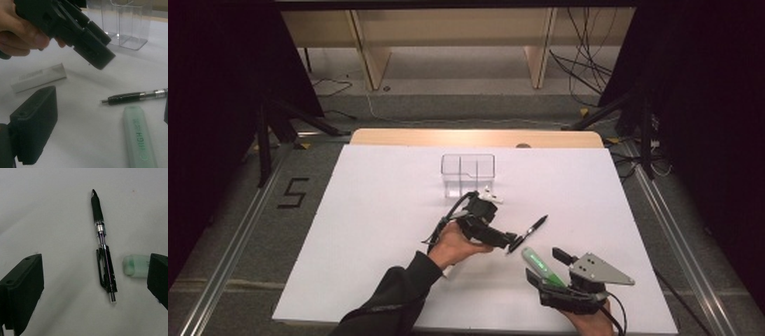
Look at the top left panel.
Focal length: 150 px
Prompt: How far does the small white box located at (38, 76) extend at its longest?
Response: 3.4 inches

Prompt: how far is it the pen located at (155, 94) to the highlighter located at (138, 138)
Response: 3.2 inches

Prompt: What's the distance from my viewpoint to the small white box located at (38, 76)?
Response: 9.7 inches

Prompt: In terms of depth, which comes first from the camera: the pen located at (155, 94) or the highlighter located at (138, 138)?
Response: The highlighter

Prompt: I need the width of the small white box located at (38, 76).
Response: 1.0 inches

